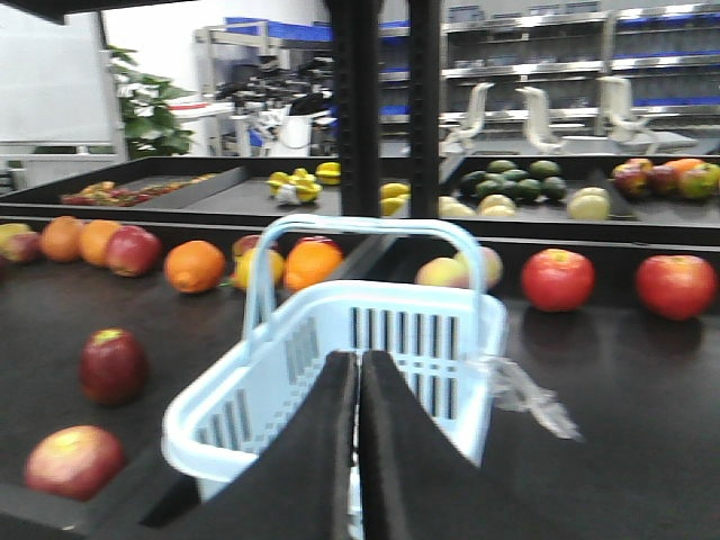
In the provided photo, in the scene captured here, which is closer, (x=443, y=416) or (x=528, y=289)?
(x=443, y=416)

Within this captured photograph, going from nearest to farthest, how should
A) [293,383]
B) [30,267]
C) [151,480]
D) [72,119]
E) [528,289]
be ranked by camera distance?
[151,480] → [293,383] → [528,289] → [30,267] → [72,119]

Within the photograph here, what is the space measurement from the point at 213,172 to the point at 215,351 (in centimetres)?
135.5

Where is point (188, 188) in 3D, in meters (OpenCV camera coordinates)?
(-0.491, -0.188, 1.636)

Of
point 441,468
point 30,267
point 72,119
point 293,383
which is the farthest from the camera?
point 72,119

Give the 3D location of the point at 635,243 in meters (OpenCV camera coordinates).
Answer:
(0.440, -0.014, 0.885)

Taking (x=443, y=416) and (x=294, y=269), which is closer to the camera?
(x=443, y=416)

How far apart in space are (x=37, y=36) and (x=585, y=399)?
6.866ft

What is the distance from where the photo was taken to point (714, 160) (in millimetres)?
1493

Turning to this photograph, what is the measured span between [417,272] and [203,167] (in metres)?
1.278

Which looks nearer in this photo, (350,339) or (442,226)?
(442,226)

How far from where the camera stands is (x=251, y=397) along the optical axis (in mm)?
440

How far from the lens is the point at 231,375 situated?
42.2 centimetres

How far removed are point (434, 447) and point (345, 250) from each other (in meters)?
0.950

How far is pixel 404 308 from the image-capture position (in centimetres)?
53.7

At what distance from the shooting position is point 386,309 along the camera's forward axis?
550 mm

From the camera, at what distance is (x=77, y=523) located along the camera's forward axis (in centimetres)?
38.3

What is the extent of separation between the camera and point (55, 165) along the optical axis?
2.131 meters

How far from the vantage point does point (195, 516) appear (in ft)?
0.201

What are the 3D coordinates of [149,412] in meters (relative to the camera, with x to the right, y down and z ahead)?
(-0.231, 0.178, 0.625)

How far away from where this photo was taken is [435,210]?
101.5 centimetres

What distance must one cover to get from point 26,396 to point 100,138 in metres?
1.536

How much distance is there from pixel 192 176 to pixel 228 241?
3.349 feet
